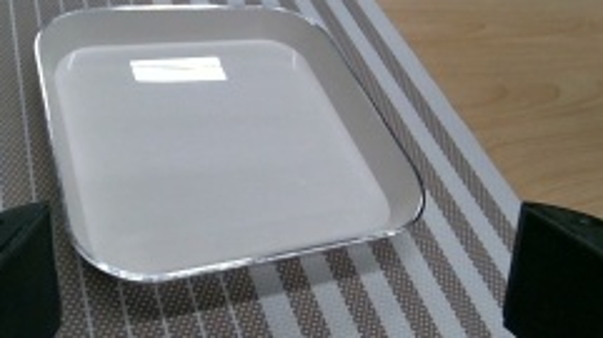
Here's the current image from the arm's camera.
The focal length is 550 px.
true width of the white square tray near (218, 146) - 15 cm
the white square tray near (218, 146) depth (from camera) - 25 cm
